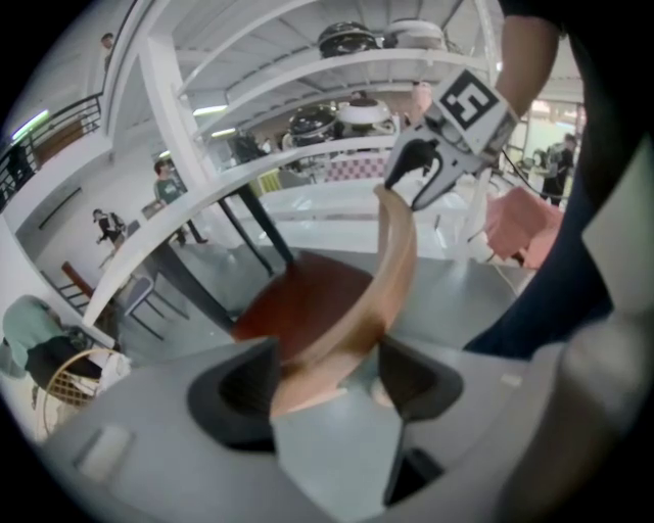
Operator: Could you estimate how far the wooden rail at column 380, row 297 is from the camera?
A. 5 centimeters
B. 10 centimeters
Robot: B.
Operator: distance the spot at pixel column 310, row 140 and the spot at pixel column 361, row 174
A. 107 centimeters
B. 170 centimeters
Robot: A.
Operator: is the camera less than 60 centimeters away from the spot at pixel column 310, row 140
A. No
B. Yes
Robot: A.
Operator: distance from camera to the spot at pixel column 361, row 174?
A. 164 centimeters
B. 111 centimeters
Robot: A.
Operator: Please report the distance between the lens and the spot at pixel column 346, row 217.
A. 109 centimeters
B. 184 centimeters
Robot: B.
